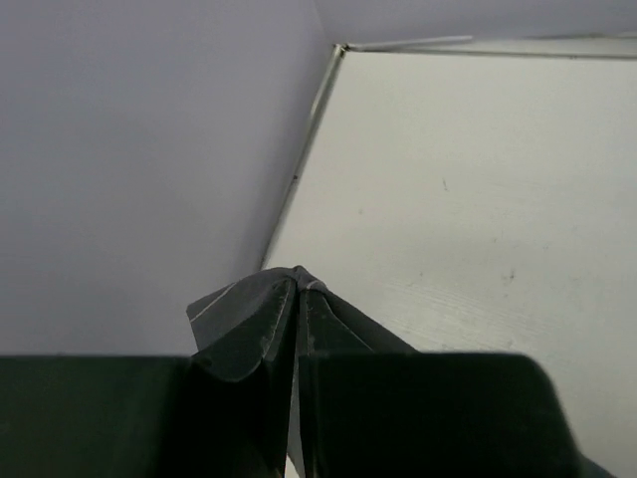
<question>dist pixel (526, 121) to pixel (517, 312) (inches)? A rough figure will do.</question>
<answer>about 9 in</answer>
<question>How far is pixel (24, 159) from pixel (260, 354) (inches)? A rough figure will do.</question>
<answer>about 11 in</answer>
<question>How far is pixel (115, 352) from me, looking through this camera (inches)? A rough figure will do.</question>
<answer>about 15 in</answer>
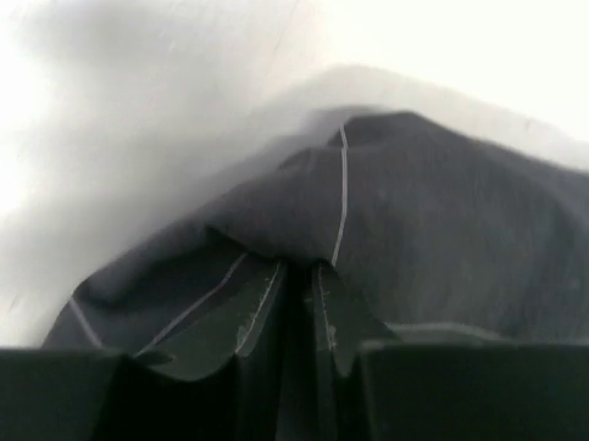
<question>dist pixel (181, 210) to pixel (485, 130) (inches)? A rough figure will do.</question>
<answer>about 5 in</answer>
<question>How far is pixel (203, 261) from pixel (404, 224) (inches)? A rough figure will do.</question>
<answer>about 3 in</answer>
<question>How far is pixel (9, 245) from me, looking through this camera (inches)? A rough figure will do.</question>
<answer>about 5 in</answer>
